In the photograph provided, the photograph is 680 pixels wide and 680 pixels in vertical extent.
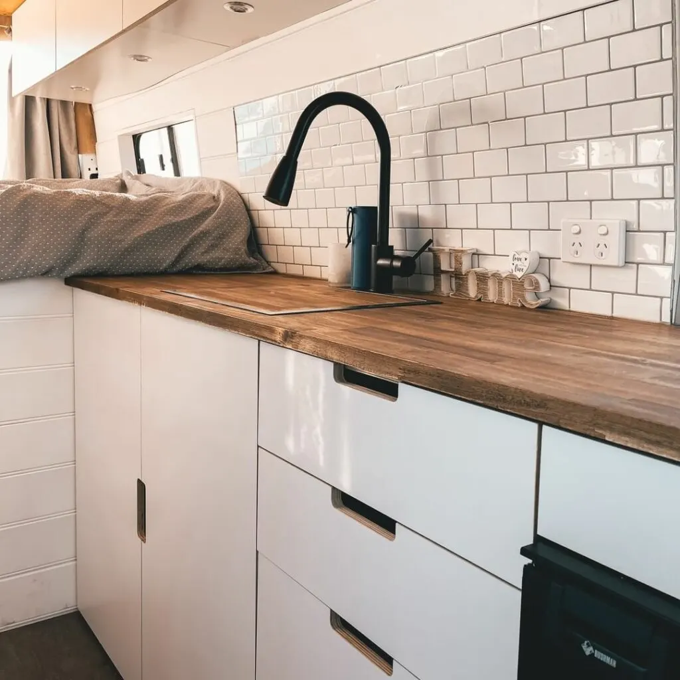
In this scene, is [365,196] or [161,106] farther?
[161,106]

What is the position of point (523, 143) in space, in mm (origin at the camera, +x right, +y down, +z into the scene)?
(391, -420, 1445)

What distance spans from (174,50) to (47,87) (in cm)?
120

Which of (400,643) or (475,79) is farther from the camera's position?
(475,79)

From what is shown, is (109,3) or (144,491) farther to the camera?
(109,3)

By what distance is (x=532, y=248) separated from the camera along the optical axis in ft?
4.82

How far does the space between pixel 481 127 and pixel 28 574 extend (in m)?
1.80

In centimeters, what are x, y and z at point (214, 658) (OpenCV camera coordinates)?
(-25, 64, 136)

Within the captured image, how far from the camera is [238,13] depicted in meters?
1.93

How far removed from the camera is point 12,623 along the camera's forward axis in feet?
6.64

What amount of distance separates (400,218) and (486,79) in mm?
429

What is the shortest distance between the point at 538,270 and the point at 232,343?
2.22 feet

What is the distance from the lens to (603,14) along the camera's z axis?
125cm

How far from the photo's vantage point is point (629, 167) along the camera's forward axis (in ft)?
4.14

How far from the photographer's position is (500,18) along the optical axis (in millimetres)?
1433

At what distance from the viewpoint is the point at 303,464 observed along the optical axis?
1077 millimetres

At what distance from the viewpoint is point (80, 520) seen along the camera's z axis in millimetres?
2074

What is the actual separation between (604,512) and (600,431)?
0.08 meters

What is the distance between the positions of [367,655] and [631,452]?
54 centimetres

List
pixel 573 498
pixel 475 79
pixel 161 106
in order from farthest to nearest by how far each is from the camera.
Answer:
1. pixel 161 106
2. pixel 475 79
3. pixel 573 498

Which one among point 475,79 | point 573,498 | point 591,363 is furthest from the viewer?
point 475,79

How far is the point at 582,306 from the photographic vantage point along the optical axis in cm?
139

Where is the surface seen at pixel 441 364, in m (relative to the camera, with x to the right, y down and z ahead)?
(0.12, 0.03, 0.82)
